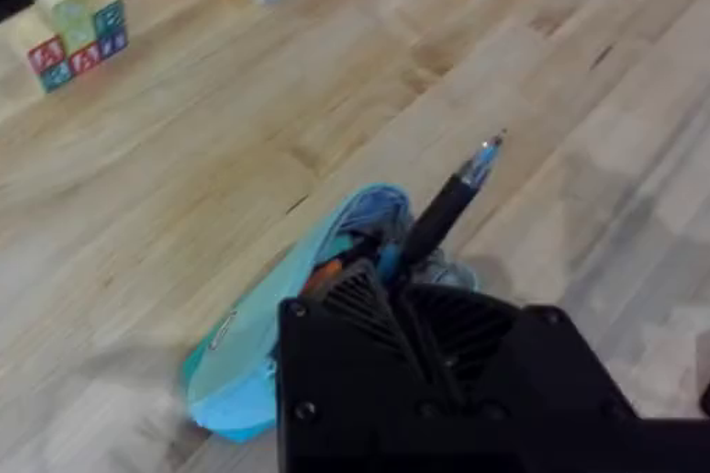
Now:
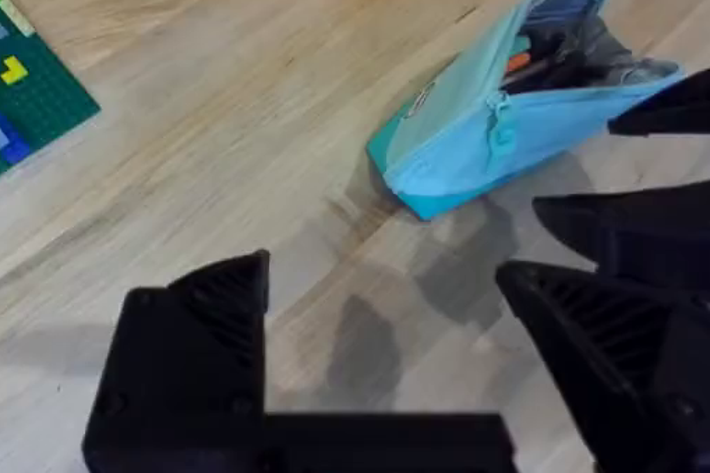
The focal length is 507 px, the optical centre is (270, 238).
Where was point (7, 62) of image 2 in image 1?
out of view
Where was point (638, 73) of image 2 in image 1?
[447, 277]
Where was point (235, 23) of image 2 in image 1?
[54, 247]
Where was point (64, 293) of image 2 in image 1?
out of view
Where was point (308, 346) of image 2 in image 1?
out of view
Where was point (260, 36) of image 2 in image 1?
[79, 259]
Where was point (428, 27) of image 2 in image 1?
[256, 223]
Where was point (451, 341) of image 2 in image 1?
out of view
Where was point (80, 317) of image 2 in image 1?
out of view
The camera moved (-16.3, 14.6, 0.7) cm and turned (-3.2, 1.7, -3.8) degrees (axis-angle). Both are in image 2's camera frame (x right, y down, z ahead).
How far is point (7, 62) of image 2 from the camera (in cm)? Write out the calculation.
In image 1: out of view, so can't triangulate
Depth ≈ 35.9 cm
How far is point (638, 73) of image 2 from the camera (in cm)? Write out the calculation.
In image 1: (447, 277)
Lens distortion: small
With the camera's turn undone = (447, 277) rotated by (3.2, -1.7, 3.8) degrees = (428, 259)
Disparity in x = 428 - 638 = -210 px
Pixels from centre = 428 - 270 = 158 px
Depth = (focal length · move right - pixels from centre · move ahead) / disparity = (507 · (-16.3) - 158 · 0.7) / (-210) = (-8264.1 - 110.6) / (-210) = -8374.7 / (-210) = 39.9 cm
